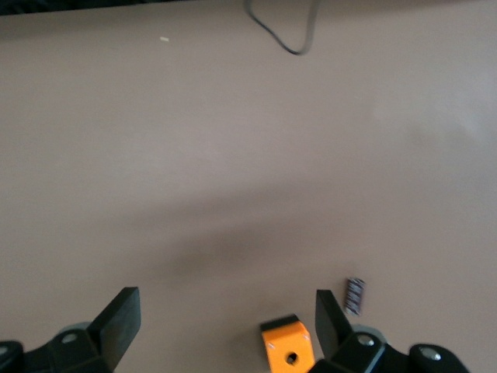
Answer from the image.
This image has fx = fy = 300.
**How much do the fingers need to go left or right to get in line with the cube seen at (286,353) in m? Tell me briefly.**
0.073 m to the right, approximately.

**camera to the cube seen at (286,353) distance pls
(in m) Tell me briefly.**
About 0.490 m from the camera.

**Compute the up-down displacement of the cube seen at (286,353) from the gripper's pointing axis in the tool frame. (in m) Tell me briefly.**
Should be 0.249 m down.

